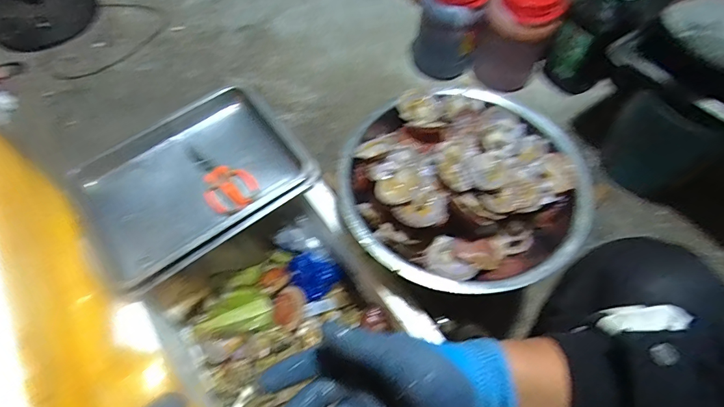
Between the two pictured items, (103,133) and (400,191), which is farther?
(103,133)

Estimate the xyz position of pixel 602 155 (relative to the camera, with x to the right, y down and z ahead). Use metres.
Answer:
(0.668, -0.137, 1.206)

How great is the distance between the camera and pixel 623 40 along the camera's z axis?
2.874ft

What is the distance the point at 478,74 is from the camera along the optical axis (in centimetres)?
130.3

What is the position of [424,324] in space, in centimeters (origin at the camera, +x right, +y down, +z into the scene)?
(9.2, 18.2, 64.7)

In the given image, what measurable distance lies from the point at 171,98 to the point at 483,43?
36.79 inches

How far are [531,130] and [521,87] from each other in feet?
1.914

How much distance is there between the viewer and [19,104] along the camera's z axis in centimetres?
118.3

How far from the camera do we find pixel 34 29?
4.465 feet

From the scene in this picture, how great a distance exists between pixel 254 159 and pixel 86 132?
70.0 centimetres

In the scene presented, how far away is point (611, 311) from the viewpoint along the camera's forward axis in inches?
14.30

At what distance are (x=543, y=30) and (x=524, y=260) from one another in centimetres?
73.8

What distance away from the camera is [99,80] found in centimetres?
125.6

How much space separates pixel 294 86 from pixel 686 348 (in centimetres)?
117.2

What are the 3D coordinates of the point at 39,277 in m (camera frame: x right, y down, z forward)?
(-0.354, 0.081, 0.434)

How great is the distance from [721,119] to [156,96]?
4.484 feet

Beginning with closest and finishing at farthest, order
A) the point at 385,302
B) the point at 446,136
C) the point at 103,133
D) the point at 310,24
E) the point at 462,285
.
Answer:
the point at 462,285 → the point at 385,302 → the point at 446,136 → the point at 103,133 → the point at 310,24

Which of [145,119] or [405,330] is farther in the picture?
[145,119]

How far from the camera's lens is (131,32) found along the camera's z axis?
1.373 metres

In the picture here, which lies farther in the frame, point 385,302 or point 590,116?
point 590,116

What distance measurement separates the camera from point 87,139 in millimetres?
1129

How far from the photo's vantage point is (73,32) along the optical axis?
1.387 m

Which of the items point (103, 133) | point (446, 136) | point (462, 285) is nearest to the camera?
point (462, 285)
